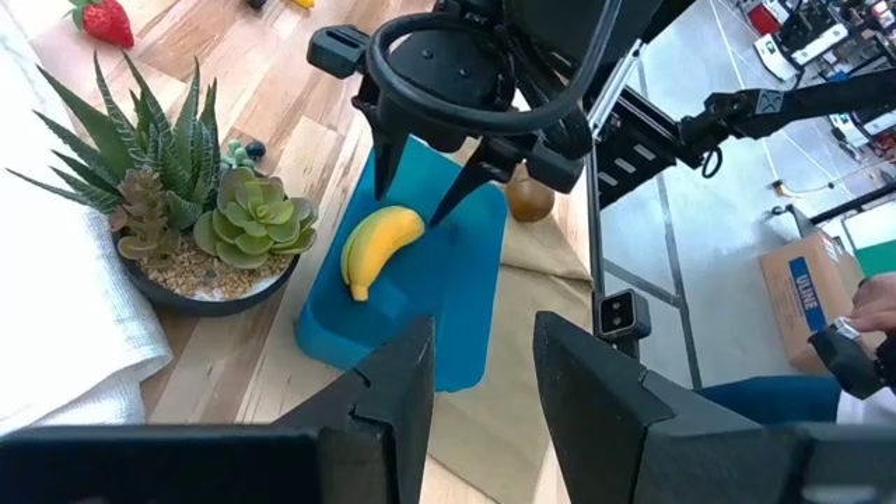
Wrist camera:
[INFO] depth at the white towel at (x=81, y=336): 23.3 centimeters.
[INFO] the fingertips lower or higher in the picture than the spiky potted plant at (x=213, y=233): Lower.
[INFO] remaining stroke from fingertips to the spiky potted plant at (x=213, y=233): 14.9 centimeters.
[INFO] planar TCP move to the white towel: Left by 20.2 centimeters / down by 6.3 centimeters.
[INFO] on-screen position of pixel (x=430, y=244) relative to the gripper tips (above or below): Above.
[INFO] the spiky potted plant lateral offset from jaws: Left by 14.5 centimeters.
